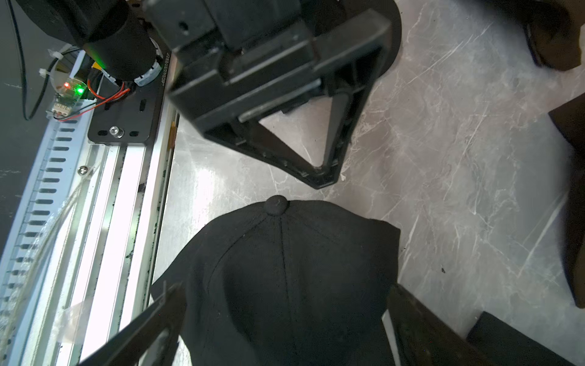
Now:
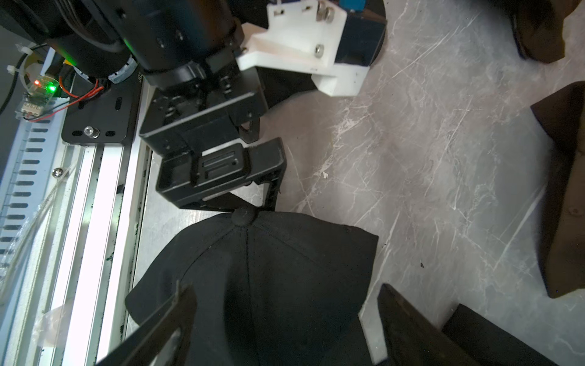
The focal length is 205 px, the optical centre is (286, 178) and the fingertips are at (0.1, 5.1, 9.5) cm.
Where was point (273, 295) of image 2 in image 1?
[309, 286]
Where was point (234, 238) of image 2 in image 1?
[267, 227]
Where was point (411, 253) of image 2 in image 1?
[432, 257]
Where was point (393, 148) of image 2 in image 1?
[411, 151]
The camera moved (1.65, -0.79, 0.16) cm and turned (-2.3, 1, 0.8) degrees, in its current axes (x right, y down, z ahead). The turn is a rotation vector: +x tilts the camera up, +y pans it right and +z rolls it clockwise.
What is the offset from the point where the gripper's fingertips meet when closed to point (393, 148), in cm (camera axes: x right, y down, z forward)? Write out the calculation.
In image 1: (411, 151)
Lens distortion: small
Without the rotation = (411, 151) rotated by (2.3, -1, -0.8) degrees = (406, 141)
Parallax in x = 406 - 393 = 13 px
Pixels from centre = 406 - 286 = 120 px
Depth = (focal length * move right - pixels from centre * move ahead) / parallax = (205 * 1.65 - 120 * 0.16) / 13 = (338.25 - 19.2) / 13 = 319.05 / 13 = 24.5 cm
Right of the camera ~ 12.9 cm
Down from the camera ~ -3.4 cm
From the fingertips = (right, down, depth) - fingertips = (12.9, -3.4, 24.5) - (0.1, 5.1, 9.5) = (12.8, -8.5, 15.0) cm
Between the fingers? no
